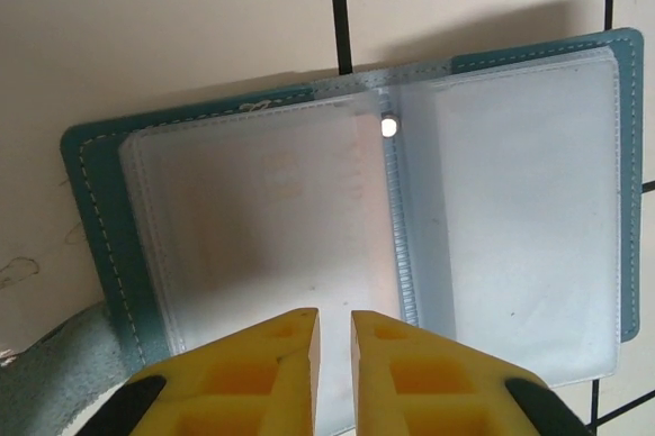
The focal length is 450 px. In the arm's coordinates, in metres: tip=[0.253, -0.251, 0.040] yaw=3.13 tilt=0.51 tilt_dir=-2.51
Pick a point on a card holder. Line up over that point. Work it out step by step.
Card holder: pixel (365, 223)
Where the gripper would land: (298, 288)
Gap right in the image ≈ 0.020 m
Gap up in the image ≈ 0.015 m
Image right, in the arm's axes = (cos(yaw), sin(yaw)) = (cos(3.13), sin(3.13)) = (-1.000, 0.012)
Image up, in the arm's axes = (-sin(yaw), cos(yaw)) = (-0.012, -1.000)
Move = gap right × image right + gap up × image up = 0.020 × (-1.000, 0.012) + 0.015 × (-0.012, -1.000) = (-0.020, -0.015) m
Goal = tip + move = (0.253, -0.251) + (-0.020, -0.015) = (0.233, -0.266) m
Length of the move = √((-0.020)² + (-0.015)²) = 0.025 m
Lined up before moving (within 0.02 m)? 0.025 ≥ 0.02, so no
